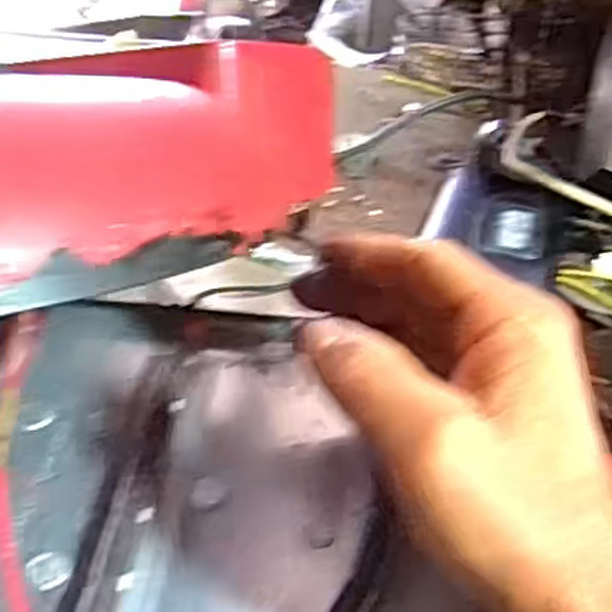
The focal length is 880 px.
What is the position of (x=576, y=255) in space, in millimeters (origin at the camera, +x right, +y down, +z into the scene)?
(160, -30, 503)

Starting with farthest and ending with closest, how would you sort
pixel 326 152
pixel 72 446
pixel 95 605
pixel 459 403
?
pixel 326 152, pixel 72 446, pixel 95 605, pixel 459 403

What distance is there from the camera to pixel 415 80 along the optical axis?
66.5cm

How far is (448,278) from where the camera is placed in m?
0.270

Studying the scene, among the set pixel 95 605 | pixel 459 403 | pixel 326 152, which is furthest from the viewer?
pixel 326 152

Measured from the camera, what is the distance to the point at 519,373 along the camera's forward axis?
246 millimetres

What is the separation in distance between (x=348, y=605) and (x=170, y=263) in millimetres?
123

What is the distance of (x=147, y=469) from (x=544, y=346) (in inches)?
5.74

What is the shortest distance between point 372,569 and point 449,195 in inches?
12.06

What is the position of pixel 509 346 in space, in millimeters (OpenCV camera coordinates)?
(59, 11, 249)

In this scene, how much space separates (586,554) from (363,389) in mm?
74

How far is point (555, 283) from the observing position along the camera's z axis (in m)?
0.467

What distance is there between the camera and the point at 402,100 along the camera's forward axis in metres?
0.641

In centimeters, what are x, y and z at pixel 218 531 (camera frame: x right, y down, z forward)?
(-2.9, 7.7, 31.5)

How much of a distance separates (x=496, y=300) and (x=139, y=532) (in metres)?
0.138

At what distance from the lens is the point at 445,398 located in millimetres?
244

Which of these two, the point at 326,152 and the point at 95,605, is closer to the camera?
the point at 95,605

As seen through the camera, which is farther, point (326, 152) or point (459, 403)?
point (326, 152)

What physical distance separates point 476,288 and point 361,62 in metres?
0.487

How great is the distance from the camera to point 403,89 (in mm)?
662

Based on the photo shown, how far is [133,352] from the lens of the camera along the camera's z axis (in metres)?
0.372

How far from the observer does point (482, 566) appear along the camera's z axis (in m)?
0.232
